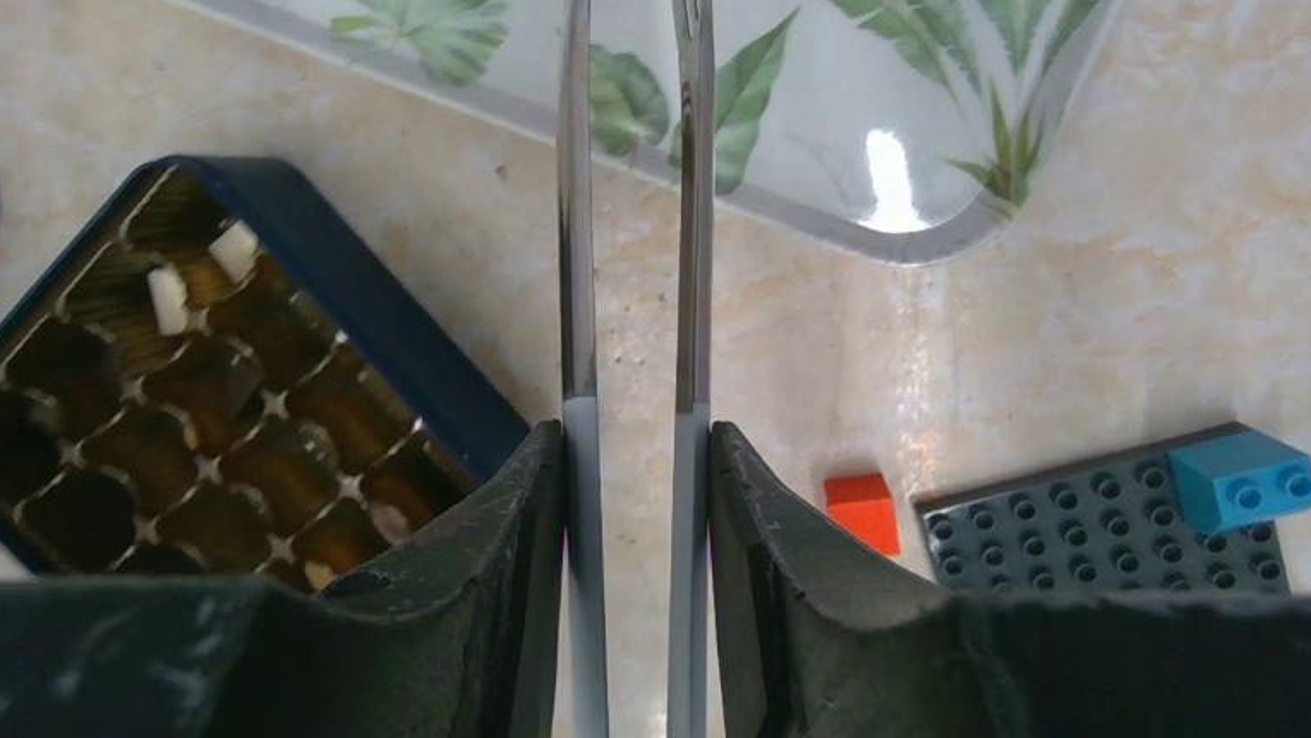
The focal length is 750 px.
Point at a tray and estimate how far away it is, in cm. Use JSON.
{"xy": [793, 71], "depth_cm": 27.7}
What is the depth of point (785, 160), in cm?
28.5
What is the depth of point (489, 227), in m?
0.310
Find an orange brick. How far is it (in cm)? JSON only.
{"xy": [863, 510], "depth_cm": 28.8}
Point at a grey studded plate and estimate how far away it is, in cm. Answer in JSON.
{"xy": [1102, 524], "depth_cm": 29.1}
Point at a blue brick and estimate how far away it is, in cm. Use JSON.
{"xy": [1243, 477], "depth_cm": 25.4}
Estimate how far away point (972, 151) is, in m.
0.277
